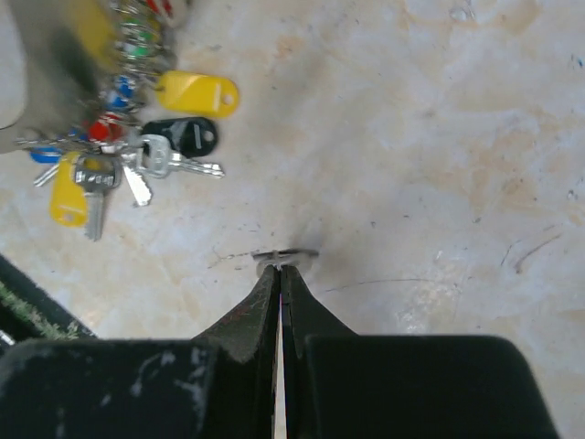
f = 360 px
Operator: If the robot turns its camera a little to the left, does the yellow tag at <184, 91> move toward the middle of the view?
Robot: yes
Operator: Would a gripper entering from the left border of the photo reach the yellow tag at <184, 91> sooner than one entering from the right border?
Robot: yes
